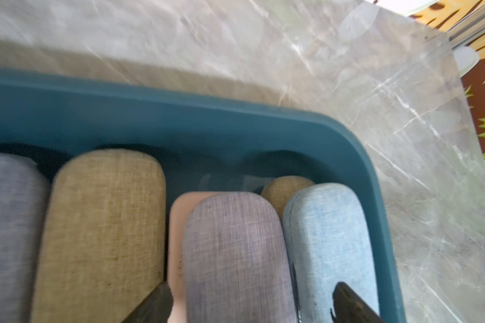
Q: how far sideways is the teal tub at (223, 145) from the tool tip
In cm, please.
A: left: 2 cm
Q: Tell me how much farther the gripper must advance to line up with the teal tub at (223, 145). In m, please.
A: 0.08 m
